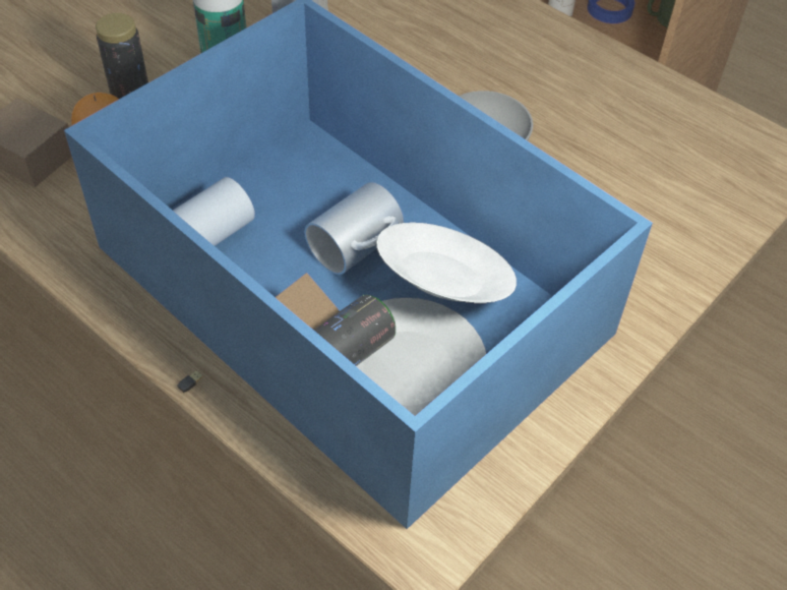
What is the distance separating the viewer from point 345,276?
55.84 inches

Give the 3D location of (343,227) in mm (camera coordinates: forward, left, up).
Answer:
(1368, 66, 89)

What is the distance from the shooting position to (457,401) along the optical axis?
106.1 centimetres

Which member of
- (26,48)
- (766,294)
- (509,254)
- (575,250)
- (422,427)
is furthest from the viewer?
(766,294)

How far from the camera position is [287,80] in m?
1.514

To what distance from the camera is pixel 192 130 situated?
1.424 m

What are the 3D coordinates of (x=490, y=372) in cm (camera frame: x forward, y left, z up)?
(108.2, -10.2, -8.1)

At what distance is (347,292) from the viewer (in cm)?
140.1

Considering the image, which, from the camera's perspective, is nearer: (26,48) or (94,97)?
(94,97)

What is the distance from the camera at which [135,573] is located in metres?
1.961

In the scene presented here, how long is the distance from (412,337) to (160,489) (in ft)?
3.063

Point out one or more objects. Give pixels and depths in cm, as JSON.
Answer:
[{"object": "USB stick", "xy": [189, 382], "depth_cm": 129.8}, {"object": "jar", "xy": [121, 54], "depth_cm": 151.8}]

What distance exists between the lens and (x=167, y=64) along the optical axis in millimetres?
1690

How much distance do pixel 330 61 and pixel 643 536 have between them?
114.7cm

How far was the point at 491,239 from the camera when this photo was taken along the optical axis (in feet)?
4.713

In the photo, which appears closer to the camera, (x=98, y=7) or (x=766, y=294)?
(x=98, y=7)

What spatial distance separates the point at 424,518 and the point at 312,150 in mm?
626

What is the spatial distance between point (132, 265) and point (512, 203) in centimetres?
51.3
